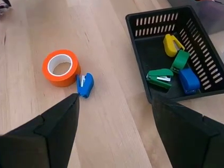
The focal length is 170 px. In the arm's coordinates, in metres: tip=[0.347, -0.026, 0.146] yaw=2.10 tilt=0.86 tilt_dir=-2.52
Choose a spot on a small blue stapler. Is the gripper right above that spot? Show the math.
Small blue stapler: at (84, 85)
Going straight down, the gripper lands at: (120, 136)
Gap right in the image ≈ -0.052 m
Gap up in the image ≈ 0.075 m
Image right, in the arm's axes = (cos(yaw), sin(yaw)) = (cos(2.10), sin(2.10)) = (-0.505, 0.863)
Image up, in the arm's axes = (-sin(yaw), cos(yaw)) = (-0.863, -0.505)
Move = gap right · image right + gap up · image up = -0.052 · (-0.505, 0.863) + 0.075 · (-0.863, -0.505) = (-0.038, -0.083) m
Goal = tip + move = (0.347, -0.026) + (-0.038, -0.083) = (0.309, -0.109) m
Distance to move = √((-0.038)² + (-0.083)²) = 0.091 m
Lined up (within 0.02 m)? 0.091 ≥ 0.02, so no
